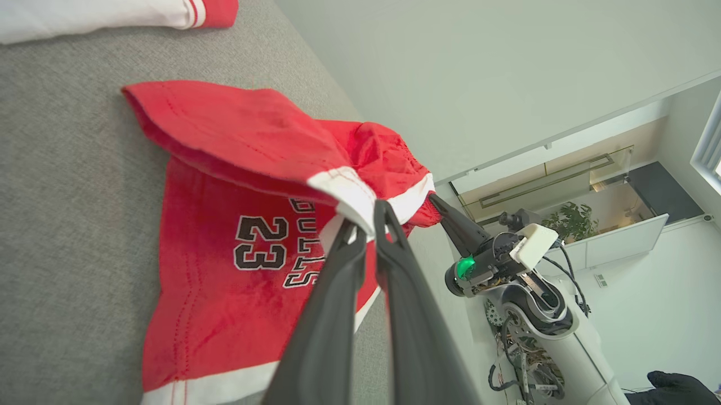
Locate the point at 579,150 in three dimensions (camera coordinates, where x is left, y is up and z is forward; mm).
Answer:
(-2443, 510, 3017)

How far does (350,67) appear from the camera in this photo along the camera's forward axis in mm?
687

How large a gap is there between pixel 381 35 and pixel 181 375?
2.288 ft

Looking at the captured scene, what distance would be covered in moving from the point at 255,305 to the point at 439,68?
0.70 m

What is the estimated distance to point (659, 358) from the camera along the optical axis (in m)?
2.30

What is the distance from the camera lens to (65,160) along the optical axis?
110mm

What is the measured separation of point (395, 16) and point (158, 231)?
65.5cm

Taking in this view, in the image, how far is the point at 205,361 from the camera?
13.5 centimetres

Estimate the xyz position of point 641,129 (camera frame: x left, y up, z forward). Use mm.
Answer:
(-2965, 704, 2776)

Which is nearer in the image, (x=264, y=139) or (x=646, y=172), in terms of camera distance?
(x=264, y=139)

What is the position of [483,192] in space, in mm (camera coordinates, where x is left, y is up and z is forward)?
(-1560, 47, 3513)

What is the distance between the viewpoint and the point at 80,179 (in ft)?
0.37

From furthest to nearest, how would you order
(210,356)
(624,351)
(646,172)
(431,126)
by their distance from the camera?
1. (646,172)
2. (624,351)
3. (431,126)
4. (210,356)

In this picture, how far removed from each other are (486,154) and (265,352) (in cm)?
89.6

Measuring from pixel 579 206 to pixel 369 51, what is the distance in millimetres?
4105

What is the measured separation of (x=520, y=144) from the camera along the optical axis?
85.8 cm

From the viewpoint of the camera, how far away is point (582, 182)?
10.936 feet

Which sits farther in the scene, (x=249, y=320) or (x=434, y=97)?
(x=434, y=97)

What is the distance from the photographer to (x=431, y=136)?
2.752 ft

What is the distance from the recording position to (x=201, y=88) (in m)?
0.16

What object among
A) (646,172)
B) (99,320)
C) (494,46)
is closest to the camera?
(99,320)

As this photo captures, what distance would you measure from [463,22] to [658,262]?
3.57m

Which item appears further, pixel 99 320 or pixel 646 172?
pixel 646 172
